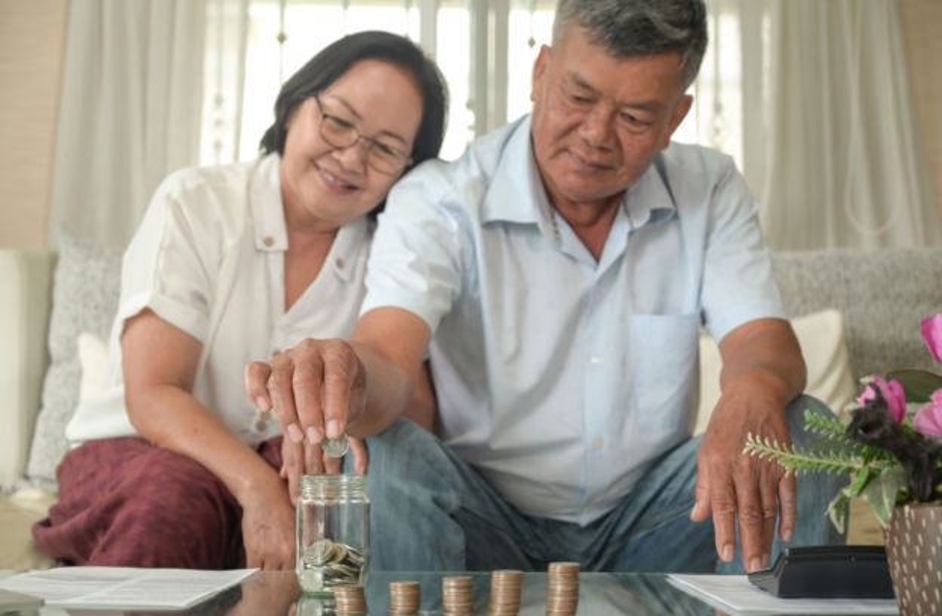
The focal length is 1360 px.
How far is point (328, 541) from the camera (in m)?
1.197
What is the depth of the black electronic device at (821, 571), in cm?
115.7
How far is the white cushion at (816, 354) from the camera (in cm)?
248.2
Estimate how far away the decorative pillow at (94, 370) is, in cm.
239.5
